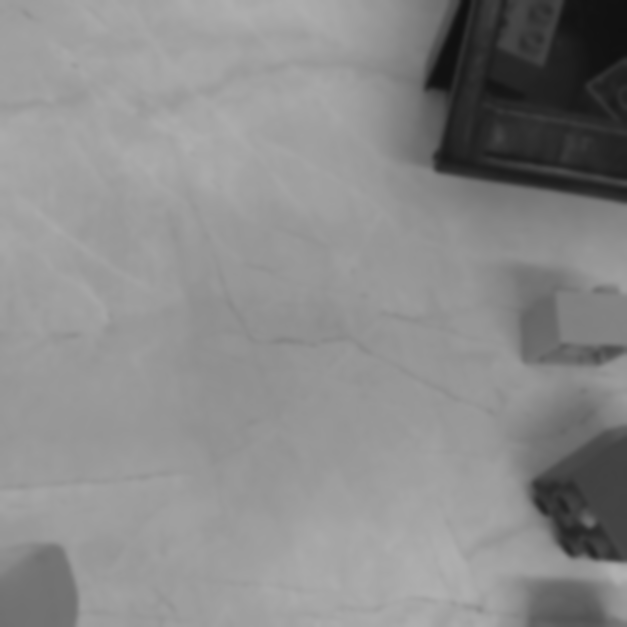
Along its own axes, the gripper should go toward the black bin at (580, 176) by 7cm to the right and 2cm up.
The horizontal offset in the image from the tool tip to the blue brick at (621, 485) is 7cm to the right.
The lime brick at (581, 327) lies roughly 15cm from the fingertips.
